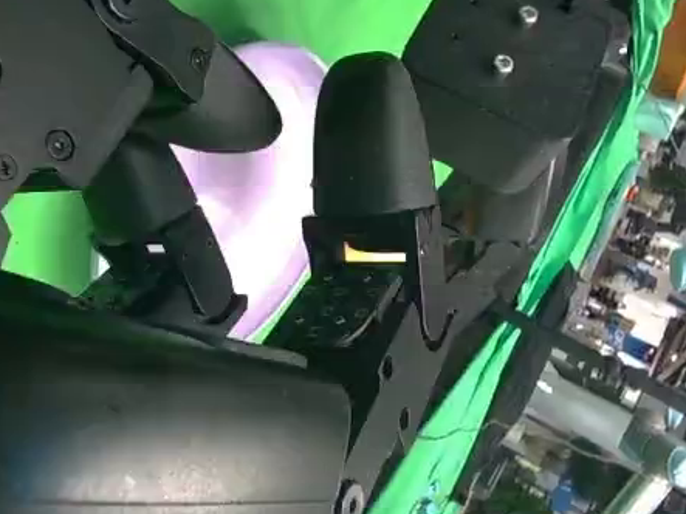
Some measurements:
<question>Need depth of the spot at column 431, row 31 from the camera. Report lengths in inches. No need to be exact. Number only.</question>
<answer>6</answer>
<question>Would you say the spot at column 147, row 183 lies more than 2 inches from where the camera is?</question>
<answer>Yep</answer>
<question>the spot at column 220, row 171 or the spot at column 380, row 99 nearer to camera</question>
<answer>spot at column 380, row 99</answer>
<question>distance camera the spot at column 349, row 126
Report lengths in inches. No need to be exact. Number only.</question>
<answer>4</answer>
<question>distance from camera to the spot at column 539, row 123 in inches? No need to be exact. Number only.</question>
<answer>6</answer>
<question>What's the distance to the spot at column 553, row 5 from the camera position in inches? No need to be exact. Number only.</question>
<answer>6</answer>
<question>how far the spot at column 349, row 126 from the spot at column 147, row 183
Report lengths in inches. No need to be exact. Number only.</question>
<answer>2</answer>
